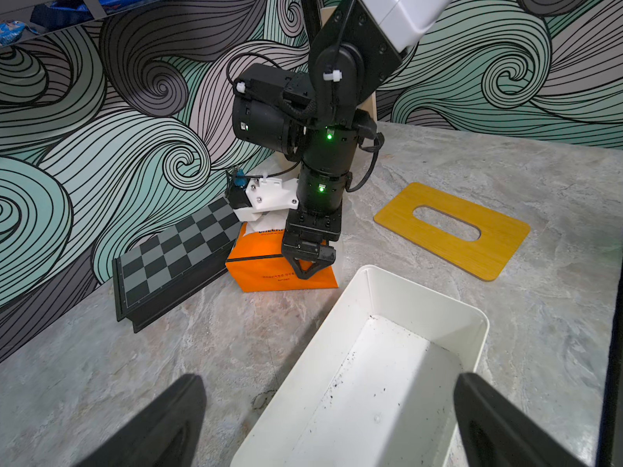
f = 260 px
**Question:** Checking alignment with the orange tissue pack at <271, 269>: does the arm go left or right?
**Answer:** Pretty sure it's left.

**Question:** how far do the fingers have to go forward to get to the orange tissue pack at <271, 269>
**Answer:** Close to 25.2cm.

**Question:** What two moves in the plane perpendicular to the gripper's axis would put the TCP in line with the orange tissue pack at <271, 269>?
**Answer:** Go 8.1cm to the left and 11.8cm down.

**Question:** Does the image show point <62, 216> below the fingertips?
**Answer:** No.

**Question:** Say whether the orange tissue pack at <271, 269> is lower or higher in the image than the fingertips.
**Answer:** The orange tissue pack at <271, 269> is higher in the image.

